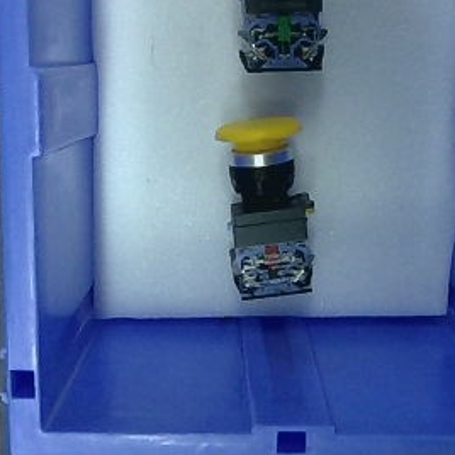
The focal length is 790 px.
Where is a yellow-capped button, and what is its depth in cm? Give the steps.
Position in the image: (260, 134)
Opposite edges: (220, 140), (301, 130)
Size in the image = sqrt((301 - 220)^2 + (140 - 130)^2) = 82 px
Physical size ≈ 3.6 cm
Depth = focal length * physical size / size in the image = 790 * 3.6 / 82 = 34.7 cm
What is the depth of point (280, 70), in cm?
33.5
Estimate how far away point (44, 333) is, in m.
0.286
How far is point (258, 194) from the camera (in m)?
0.346
